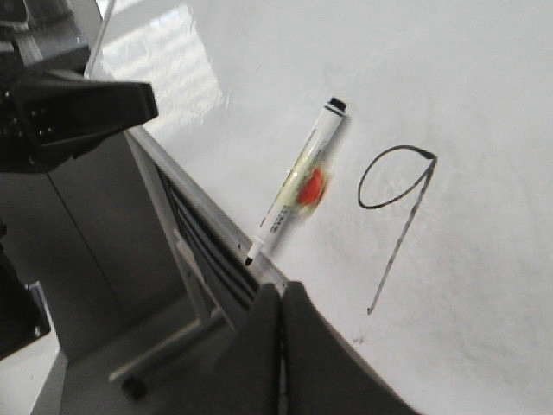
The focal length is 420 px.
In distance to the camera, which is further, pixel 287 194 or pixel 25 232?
pixel 25 232

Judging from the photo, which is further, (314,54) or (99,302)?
(99,302)

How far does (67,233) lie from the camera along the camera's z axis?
3.644 feet

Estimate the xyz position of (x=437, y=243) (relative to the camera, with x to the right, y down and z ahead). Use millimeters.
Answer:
(91, 26, 245)

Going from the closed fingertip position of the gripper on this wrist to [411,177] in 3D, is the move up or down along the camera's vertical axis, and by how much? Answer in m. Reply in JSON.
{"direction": "up", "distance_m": 0.045}

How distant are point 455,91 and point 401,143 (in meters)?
0.043

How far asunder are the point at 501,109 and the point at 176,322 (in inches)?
52.57

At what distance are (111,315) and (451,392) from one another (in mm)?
1276

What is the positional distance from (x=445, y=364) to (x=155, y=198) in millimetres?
869

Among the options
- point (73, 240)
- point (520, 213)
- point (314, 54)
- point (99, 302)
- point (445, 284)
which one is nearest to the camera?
point (520, 213)

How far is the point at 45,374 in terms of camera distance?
418mm

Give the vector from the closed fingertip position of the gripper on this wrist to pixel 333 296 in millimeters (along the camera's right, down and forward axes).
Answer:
(36, 35, 172)

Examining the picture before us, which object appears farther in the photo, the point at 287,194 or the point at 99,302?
the point at 99,302

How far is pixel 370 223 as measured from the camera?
279 millimetres

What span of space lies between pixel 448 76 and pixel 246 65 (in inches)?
8.43

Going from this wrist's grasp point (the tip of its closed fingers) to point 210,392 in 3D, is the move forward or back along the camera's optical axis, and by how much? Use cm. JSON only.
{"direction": "back", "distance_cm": 5.1}

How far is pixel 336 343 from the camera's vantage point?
0.079 m

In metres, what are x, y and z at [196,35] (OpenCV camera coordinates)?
(-0.098, -0.192, 0.499)

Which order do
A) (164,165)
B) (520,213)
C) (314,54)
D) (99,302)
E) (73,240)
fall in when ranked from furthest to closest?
1. (99,302)
2. (73,240)
3. (164,165)
4. (314,54)
5. (520,213)

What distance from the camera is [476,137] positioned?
240mm

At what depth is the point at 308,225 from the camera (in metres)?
0.319

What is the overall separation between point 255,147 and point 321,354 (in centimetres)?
31.6

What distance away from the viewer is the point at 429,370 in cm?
23.5

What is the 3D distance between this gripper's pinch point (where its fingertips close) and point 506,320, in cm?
15.1

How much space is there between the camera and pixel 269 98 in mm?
379

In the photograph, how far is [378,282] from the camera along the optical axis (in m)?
0.267

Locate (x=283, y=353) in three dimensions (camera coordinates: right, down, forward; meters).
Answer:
(0.001, 0.033, 0.091)
